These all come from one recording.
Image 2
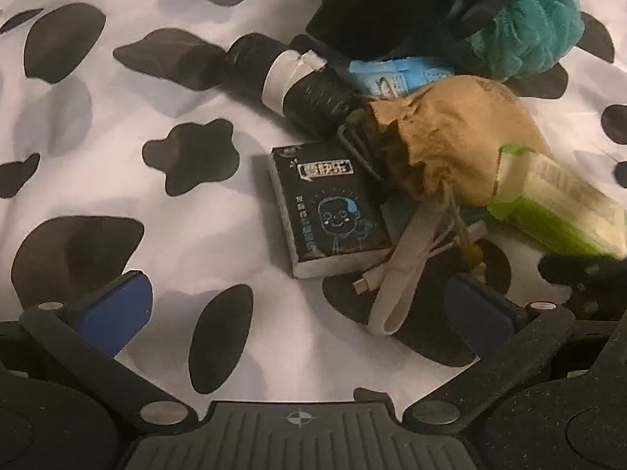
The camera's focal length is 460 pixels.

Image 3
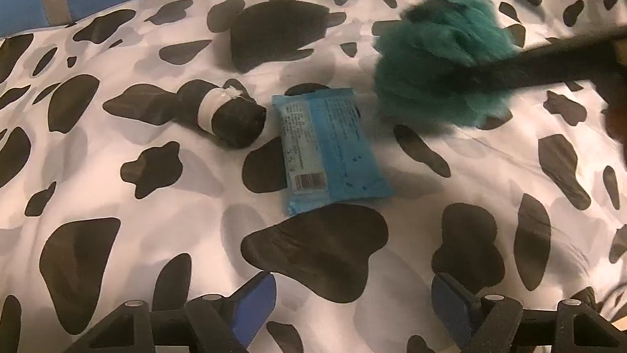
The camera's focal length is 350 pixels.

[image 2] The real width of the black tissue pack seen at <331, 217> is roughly 51 millimetres.
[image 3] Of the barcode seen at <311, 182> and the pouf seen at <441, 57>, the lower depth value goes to the pouf.
